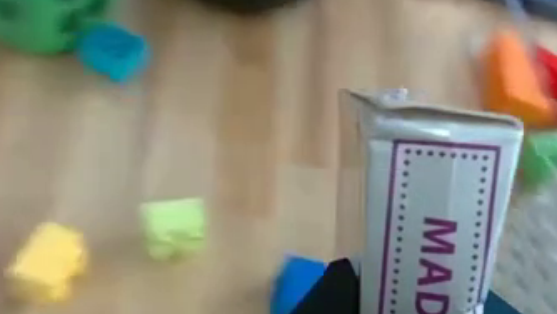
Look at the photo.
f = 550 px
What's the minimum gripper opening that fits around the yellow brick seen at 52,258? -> Around 0.027 m, I'd say.
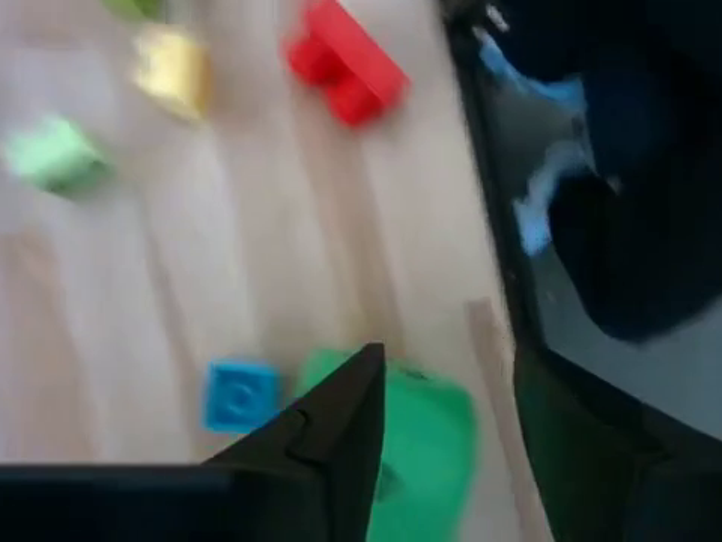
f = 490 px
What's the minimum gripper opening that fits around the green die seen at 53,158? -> Around 0.035 m, I'd say.
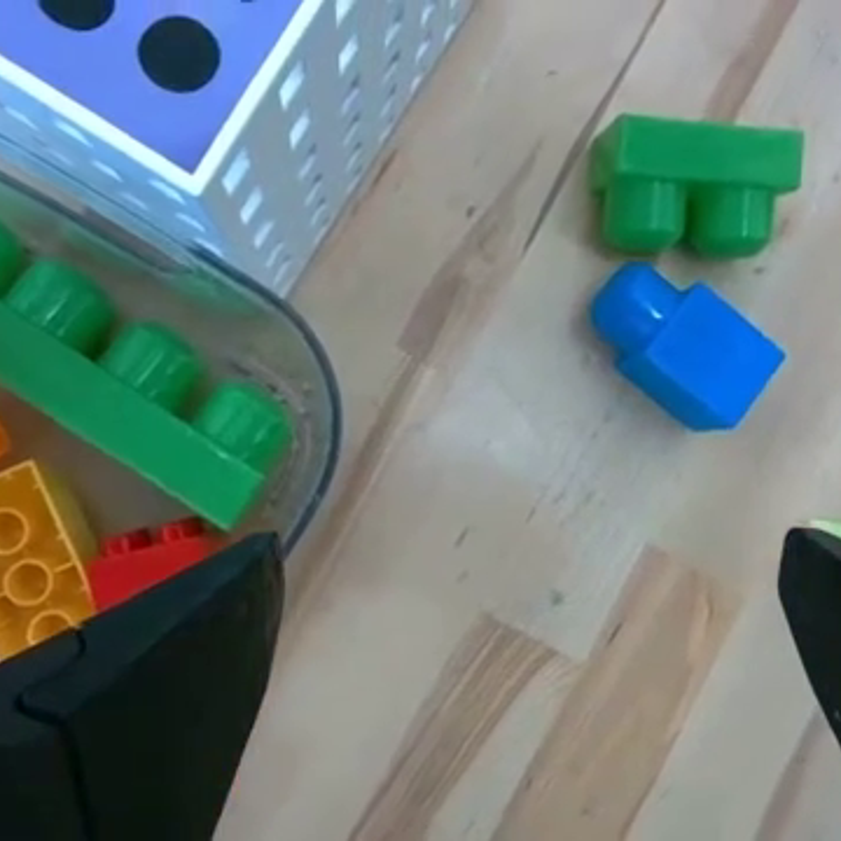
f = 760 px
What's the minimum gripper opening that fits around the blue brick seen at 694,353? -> Around 0.038 m, I'd say.
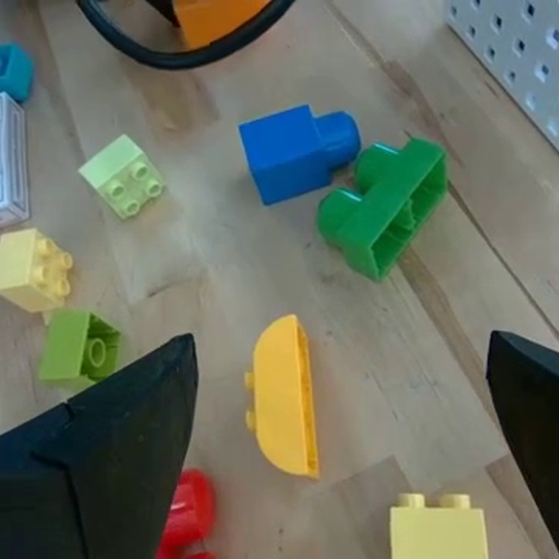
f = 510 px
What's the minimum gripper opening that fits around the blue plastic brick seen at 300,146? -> Around 0.058 m, I'd say.
